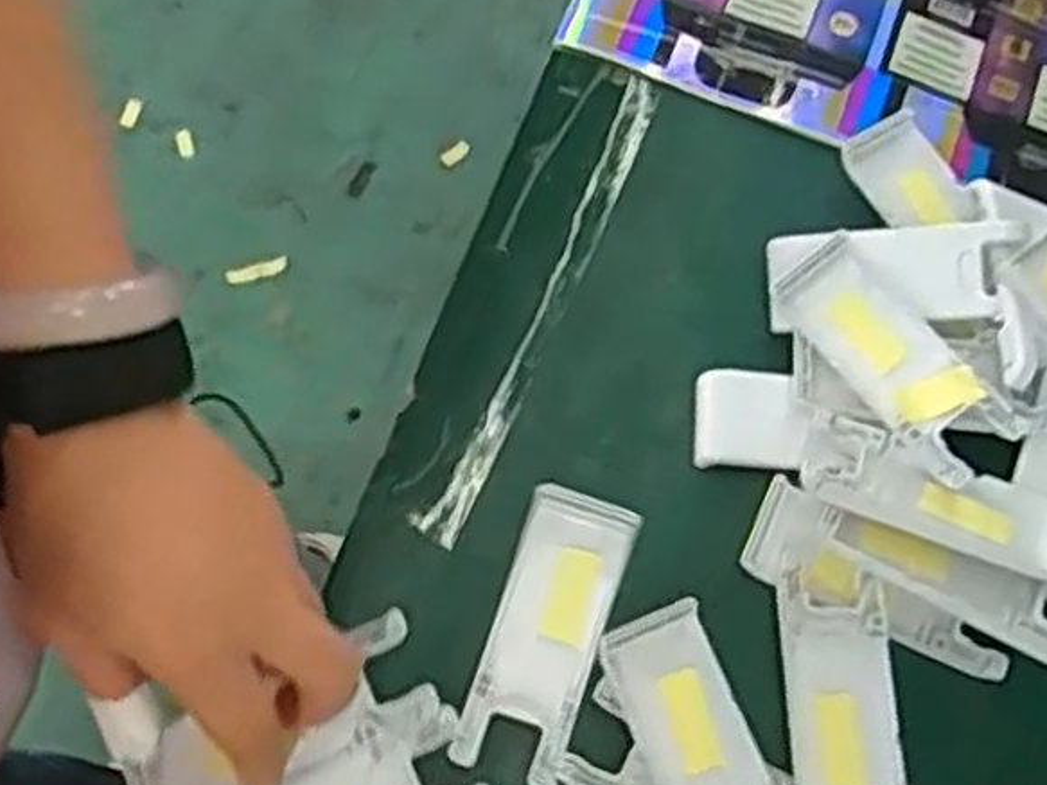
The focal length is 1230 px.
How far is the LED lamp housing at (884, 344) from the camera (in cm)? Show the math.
Endpoints: (777, 277), (971, 479)
Real span ≈ 11.0 cm
Span in the image = √((971 − 777)² + (479 − 277)²) = 280 px
Depth = focal length × real span ÷ span in the image = 1230 × 11.0 ÷ 280 = 48.3 cm
